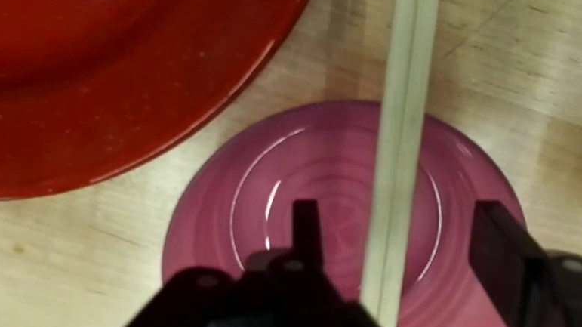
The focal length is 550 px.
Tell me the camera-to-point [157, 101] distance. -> 184 millimetres
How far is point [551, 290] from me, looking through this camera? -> 115 millimetres
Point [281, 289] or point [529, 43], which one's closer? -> Point [281, 289]
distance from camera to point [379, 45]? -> 205 millimetres
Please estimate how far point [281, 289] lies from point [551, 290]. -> 57 millimetres
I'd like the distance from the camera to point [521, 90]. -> 209 millimetres
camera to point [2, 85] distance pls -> 194 millimetres
